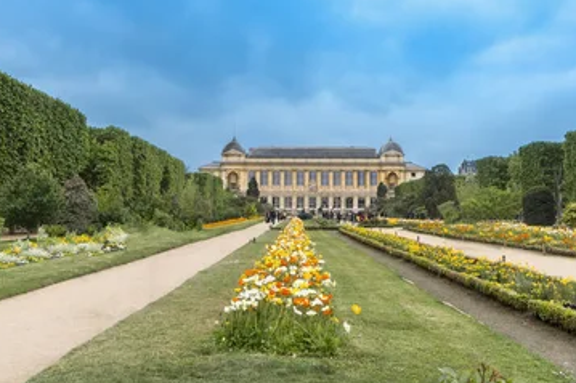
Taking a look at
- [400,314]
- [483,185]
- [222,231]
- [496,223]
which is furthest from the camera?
[483,185]

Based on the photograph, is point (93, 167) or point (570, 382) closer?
point (570, 382)

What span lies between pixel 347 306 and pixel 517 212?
28.2 meters

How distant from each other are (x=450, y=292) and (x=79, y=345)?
6802 millimetres

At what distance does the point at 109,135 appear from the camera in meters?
31.8

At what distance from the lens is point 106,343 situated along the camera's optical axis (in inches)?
234

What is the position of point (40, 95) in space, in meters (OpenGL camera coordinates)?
(-10.18, 3.98, -22.85)

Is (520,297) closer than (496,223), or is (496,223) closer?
(520,297)

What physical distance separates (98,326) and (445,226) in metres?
23.3

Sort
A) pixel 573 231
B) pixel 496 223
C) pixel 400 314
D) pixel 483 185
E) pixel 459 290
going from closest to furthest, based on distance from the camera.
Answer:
pixel 400 314, pixel 459 290, pixel 573 231, pixel 496 223, pixel 483 185

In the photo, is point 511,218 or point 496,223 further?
point 511,218

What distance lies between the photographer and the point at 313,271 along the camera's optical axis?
253 inches

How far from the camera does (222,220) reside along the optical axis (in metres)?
46.4

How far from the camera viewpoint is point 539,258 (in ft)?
47.6

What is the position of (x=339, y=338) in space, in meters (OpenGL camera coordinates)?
(0.52, -1.49, -5.58)

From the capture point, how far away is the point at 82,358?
17.5ft

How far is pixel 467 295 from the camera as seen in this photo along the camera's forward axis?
989cm

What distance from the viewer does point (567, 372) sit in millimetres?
5336

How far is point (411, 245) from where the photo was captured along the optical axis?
16.5 m

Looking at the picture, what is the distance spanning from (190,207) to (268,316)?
85.5 ft

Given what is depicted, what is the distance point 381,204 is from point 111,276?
57506 mm

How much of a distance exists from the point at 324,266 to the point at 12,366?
29.6 ft

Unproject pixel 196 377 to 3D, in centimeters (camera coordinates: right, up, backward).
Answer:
(-77, -157, -472)
